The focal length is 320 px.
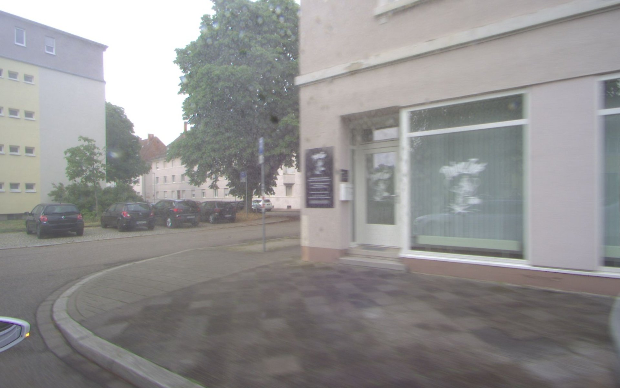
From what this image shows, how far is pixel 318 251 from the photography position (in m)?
6.88

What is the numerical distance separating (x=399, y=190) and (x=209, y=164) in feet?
68.3

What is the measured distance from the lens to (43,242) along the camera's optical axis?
12.5 metres

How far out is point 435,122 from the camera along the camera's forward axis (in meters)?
5.93

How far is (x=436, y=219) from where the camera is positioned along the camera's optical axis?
19.5ft

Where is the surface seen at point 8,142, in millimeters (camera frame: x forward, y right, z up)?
(24317, -23135, 4217)

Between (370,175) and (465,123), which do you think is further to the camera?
(370,175)

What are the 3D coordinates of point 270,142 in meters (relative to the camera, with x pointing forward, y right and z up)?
(21.65, -2.74, 3.75)

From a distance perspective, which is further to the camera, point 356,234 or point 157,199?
point 157,199

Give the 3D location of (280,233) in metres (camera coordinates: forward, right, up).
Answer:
(13.80, -1.30, -1.41)

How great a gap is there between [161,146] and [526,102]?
3353 inches

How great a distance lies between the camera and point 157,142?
258 feet

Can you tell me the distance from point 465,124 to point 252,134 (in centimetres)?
2105

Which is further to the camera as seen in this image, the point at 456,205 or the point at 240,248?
the point at 240,248

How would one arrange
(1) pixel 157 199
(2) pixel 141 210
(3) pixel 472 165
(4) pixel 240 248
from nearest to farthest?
(3) pixel 472 165, (4) pixel 240 248, (2) pixel 141 210, (1) pixel 157 199

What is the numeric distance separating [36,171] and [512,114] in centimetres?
3259

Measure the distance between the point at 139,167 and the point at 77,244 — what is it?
2796cm

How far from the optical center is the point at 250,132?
2472 centimetres

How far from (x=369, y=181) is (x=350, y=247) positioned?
172cm

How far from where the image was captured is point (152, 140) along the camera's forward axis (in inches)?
3132

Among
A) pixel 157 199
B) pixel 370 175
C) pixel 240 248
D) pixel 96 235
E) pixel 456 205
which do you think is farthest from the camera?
pixel 157 199

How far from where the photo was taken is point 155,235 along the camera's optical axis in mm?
13887

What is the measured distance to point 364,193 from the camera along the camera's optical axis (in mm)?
7232
